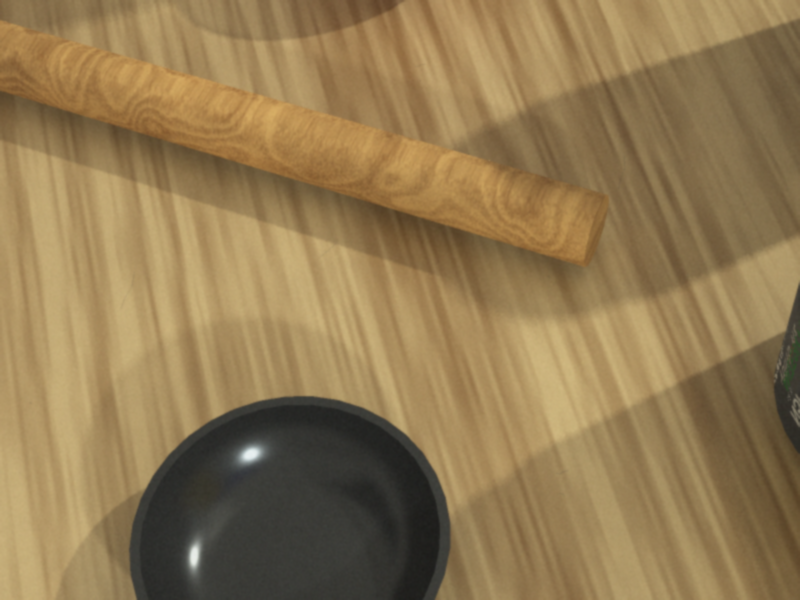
What distance is point (432, 379) from the camera at? about 48.7 cm
the depth at point (183, 74)? about 53.4 cm
Could you work out the distance between point (272, 134) and point (183, 74)? about 4.4 cm
Determine the distance from point (319, 471) to point (703, 373). about 12.5 cm
Please tell me the depth of point (661, 142) as seen from the camera. about 53.4 cm
Let me know the depth of point (272, 134). about 51.6 cm
